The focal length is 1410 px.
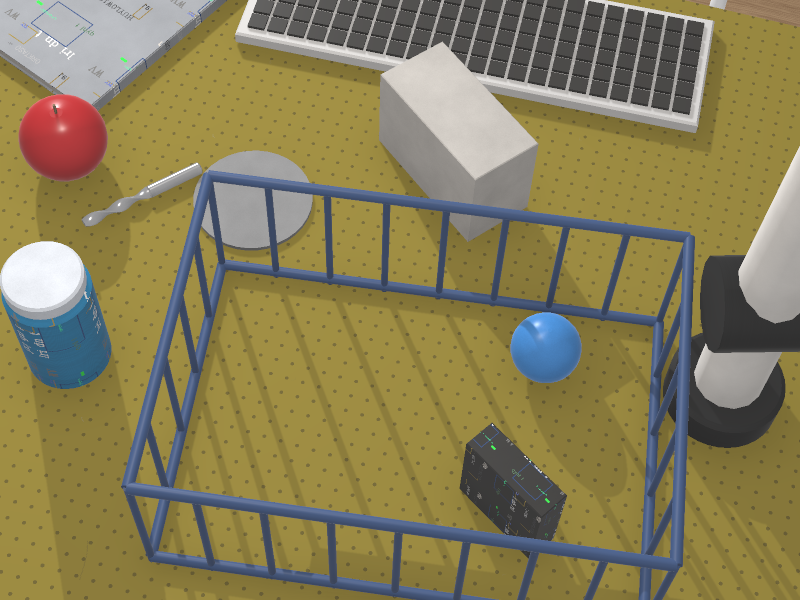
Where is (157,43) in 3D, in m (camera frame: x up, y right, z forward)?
(0.237, -0.224, 1.305)

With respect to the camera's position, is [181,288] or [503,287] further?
[503,287]

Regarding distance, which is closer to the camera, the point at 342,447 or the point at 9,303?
the point at 9,303

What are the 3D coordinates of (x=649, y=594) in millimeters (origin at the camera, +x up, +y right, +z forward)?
(-219, 185, 1047)

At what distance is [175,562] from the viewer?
105.1 centimetres

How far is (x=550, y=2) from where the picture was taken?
133.8 centimetres

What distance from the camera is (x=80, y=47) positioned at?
130.1 cm

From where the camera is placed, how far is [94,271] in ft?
3.91

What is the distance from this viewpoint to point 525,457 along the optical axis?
1021 mm

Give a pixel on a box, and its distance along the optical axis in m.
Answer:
[455,137], 1.158 m

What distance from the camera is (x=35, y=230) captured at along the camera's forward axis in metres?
1.21

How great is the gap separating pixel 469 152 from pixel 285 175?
0.599ft

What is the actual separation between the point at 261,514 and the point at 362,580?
136 mm

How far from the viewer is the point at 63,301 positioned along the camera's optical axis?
1031 mm

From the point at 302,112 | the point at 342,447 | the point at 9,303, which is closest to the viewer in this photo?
the point at 9,303

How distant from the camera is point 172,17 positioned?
1322 millimetres

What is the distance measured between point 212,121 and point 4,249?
0.22m

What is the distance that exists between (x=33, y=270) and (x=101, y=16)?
0.37m
